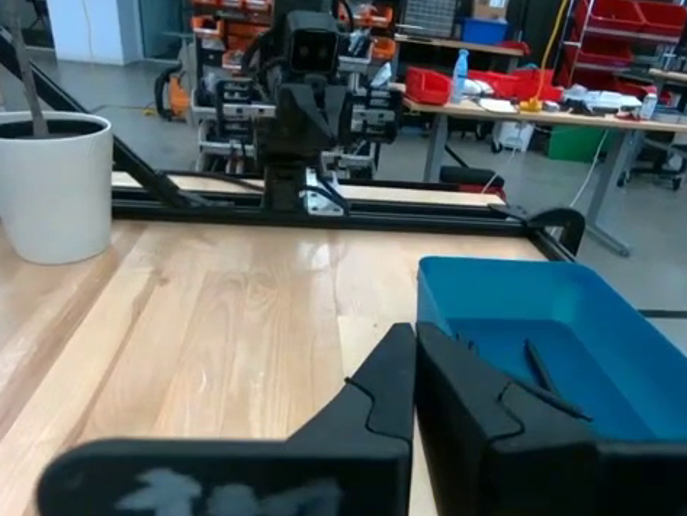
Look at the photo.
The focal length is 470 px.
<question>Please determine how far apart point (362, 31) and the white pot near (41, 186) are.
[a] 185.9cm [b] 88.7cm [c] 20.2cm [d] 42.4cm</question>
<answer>a</answer>
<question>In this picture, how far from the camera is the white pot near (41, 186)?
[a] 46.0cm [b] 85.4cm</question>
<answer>a</answer>
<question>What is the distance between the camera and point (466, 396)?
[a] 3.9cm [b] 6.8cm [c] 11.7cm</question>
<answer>b</answer>
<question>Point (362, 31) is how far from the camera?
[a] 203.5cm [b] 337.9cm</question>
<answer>a</answer>
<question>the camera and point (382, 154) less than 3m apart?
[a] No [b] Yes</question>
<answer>a</answer>
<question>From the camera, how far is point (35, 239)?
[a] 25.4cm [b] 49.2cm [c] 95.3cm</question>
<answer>b</answer>
